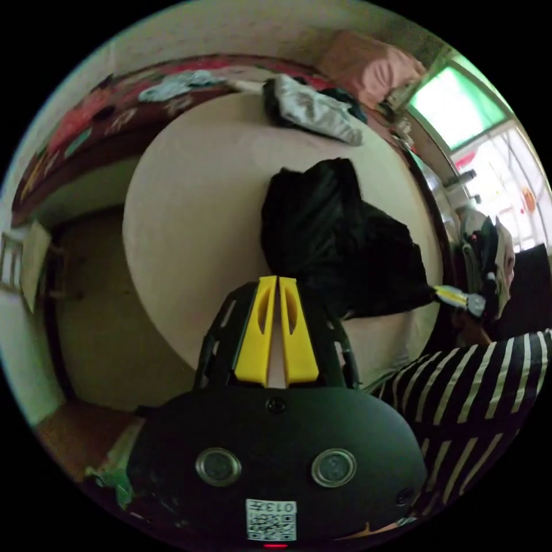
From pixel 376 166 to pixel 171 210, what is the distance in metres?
0.741

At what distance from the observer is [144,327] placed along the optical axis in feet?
0.716

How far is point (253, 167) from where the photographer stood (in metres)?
0.328

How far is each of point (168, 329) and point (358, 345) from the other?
0.407 m

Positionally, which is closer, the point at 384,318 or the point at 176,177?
the point at 176,177

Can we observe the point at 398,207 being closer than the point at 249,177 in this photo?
No

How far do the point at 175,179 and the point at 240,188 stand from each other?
151mm

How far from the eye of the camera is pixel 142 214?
24.0 cm

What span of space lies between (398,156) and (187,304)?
120.8cm

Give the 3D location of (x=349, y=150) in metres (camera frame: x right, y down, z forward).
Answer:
(0.268, -0.492, 0.456)

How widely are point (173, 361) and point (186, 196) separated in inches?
12.46

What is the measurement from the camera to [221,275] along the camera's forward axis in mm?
274

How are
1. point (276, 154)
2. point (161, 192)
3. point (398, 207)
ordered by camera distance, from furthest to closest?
point (398, 207), point (276, 154), point (161, 192)

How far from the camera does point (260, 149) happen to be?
34.1cm

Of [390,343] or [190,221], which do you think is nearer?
[190,221]

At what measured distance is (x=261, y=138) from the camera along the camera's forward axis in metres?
0.348

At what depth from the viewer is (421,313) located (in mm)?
456

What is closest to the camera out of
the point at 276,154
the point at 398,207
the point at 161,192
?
the point at 161,192

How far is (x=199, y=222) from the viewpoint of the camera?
27.4 cm

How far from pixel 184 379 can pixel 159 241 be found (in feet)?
0.844

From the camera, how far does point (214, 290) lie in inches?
10.50

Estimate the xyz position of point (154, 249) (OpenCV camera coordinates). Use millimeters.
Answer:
(-229, -56, 242)

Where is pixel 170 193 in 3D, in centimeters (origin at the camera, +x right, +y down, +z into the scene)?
(-22.7, -18.2, 26.3)
